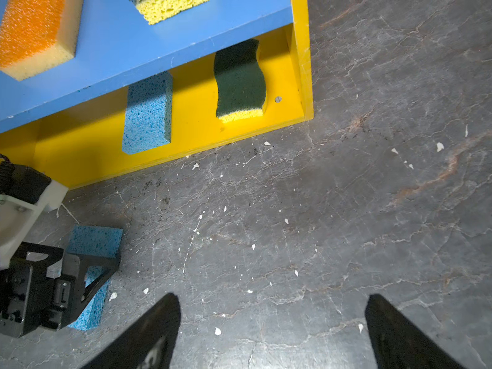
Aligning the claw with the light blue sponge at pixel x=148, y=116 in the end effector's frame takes 19cm to the left and 3cm up.
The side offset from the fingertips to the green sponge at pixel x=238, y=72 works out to 4cm to the left.
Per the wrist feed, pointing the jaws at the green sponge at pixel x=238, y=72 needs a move up.
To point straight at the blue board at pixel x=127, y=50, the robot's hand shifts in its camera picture up.
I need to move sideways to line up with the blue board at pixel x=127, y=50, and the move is 13cm to the left.
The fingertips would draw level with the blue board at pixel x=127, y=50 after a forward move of 15cm.
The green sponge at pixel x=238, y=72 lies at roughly 29cm from the camera.
